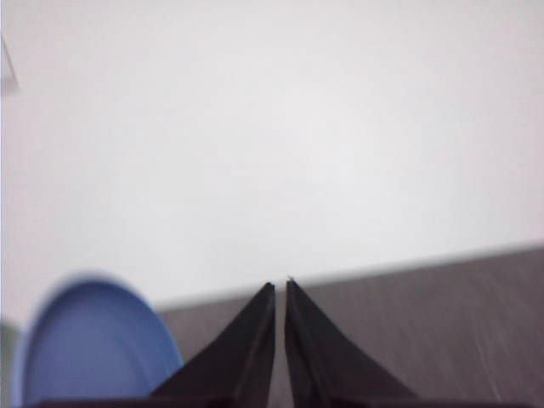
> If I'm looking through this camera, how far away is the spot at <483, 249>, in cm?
approx. 71.6 cm
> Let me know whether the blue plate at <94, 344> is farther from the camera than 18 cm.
yes
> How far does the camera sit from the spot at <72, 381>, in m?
approx. 0.308 m
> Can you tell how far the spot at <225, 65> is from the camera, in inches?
approx. 26.3 in
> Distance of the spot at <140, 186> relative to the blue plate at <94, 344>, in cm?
approx. 44.3 cm
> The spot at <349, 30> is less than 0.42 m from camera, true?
no
